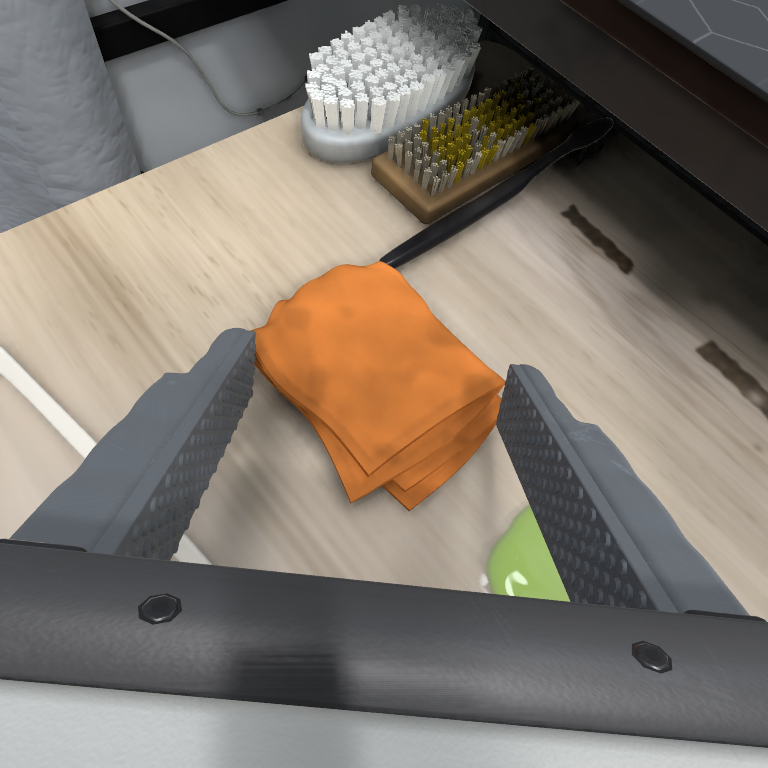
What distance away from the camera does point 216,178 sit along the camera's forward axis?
31.8cm

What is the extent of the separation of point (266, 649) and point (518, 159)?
1.057 feet

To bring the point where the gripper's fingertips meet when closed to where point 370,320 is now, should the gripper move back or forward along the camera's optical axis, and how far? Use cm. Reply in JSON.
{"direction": "forward", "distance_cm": 6.4}

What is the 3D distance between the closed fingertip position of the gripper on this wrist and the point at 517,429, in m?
0.051

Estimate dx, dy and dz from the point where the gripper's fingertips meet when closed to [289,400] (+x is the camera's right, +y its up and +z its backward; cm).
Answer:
(-3.9, -0.9, -5.1)

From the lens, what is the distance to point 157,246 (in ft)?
0.960

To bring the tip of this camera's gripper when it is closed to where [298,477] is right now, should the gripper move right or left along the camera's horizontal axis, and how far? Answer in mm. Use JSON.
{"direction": "left", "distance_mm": 34}

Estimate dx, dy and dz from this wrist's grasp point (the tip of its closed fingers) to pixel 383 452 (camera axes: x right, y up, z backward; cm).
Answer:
(0.1, -2.9, -3.3)

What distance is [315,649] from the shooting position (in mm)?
66

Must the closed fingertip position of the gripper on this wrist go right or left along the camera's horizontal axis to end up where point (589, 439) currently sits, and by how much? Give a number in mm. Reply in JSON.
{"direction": "right", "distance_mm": 54}

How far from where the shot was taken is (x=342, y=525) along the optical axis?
0.237 metres

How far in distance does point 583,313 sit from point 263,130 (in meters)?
0.204

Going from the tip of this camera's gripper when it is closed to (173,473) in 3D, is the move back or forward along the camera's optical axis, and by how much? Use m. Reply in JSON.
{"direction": "back", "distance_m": 0.088}

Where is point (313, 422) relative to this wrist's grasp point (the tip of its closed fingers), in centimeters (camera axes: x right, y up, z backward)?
(-2.8, -1.7, -3.8)

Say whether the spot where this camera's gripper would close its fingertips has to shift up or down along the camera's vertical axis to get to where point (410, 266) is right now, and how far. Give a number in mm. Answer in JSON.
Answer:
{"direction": "up", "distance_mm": 58}

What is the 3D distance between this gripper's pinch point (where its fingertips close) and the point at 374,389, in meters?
0.051

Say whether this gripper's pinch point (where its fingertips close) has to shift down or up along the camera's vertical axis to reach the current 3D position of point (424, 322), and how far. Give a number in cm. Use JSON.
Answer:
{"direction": "up", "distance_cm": 2.7}

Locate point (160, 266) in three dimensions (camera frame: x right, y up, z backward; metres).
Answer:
(-0.107, 0.056, -0.287)

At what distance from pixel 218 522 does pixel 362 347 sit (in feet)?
0.313

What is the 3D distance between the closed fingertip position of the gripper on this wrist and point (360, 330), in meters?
0.066
